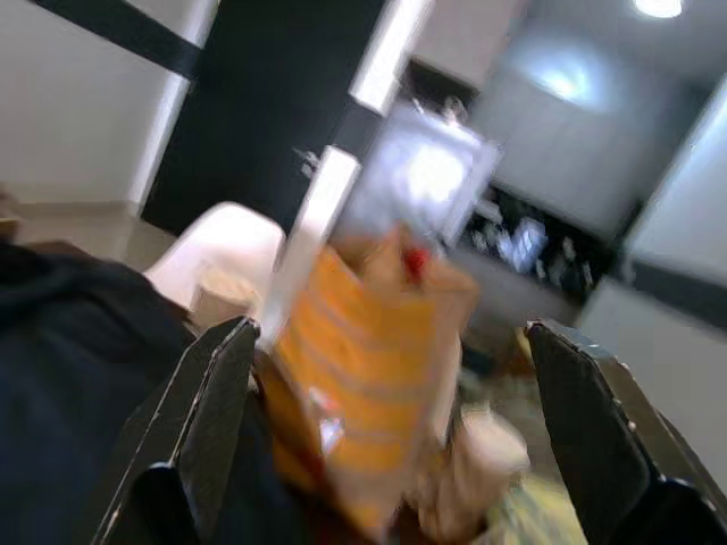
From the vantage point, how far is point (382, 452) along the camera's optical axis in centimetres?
42.0

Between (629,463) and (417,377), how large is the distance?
348 mm

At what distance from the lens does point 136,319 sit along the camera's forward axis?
382 mm

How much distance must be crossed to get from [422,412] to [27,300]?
31.8 centimetres

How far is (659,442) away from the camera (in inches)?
2.71

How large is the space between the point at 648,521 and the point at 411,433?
0.374m

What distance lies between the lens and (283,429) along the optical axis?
0.448m

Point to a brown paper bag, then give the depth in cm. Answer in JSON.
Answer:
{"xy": [358, 376], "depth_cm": 41.8}

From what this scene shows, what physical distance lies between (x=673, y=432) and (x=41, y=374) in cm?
28.9

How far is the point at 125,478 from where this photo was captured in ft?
0.208

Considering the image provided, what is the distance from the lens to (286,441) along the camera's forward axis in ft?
1.468

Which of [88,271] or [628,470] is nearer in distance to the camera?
[628,470]

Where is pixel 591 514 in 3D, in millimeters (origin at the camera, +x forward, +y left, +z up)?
(81, -39, -43)

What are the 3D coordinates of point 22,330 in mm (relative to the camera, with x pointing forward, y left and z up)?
(279, 208, -36)

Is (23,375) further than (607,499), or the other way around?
(23,375)

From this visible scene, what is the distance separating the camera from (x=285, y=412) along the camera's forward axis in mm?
448

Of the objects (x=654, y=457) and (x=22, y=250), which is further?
(x=22, y=250)

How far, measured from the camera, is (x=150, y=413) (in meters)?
0.073
